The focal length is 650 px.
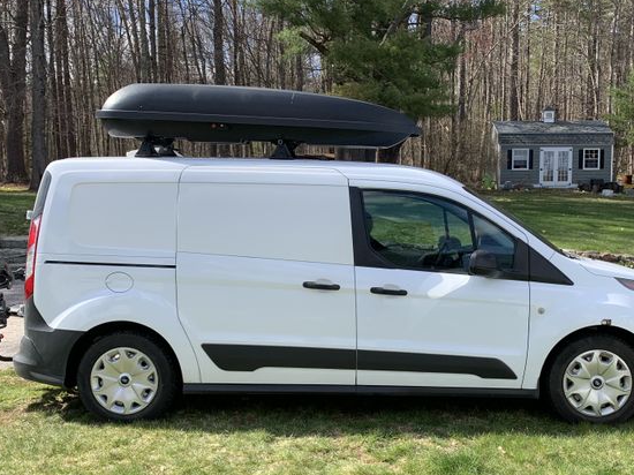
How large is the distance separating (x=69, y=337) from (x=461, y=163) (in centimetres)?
3363

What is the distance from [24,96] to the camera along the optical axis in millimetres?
28612

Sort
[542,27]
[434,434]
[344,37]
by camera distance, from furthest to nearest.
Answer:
[542,27]
[344,37]
[434,434]

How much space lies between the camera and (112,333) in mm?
4592

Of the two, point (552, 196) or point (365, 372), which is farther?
point (552, 196)

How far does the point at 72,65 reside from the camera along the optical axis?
33.7 meters

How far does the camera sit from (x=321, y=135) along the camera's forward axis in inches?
199

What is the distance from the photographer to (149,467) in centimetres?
383

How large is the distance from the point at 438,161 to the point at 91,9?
19.5 metres

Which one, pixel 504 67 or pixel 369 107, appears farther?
pixel 504 67

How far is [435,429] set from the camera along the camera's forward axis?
172 inches

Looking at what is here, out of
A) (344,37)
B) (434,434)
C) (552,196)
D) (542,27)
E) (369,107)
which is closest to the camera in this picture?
(434,434)

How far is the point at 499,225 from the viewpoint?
4529 millimetres

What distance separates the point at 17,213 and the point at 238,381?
500 inches

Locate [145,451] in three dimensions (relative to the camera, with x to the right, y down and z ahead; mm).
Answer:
(-1059, 1330, 4060)

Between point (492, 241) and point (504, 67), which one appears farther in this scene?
point (504, 67)

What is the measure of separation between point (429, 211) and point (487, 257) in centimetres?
58

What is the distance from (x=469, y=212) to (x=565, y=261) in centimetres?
76

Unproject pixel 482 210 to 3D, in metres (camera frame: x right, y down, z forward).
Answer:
(1.19, -0.19, 4.59)

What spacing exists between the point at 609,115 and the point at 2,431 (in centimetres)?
3906

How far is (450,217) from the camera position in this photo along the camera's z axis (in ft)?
15.5

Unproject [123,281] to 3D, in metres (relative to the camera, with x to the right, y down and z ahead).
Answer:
(-1.33, 0.31, 4.57)

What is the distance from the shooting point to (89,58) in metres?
33.2
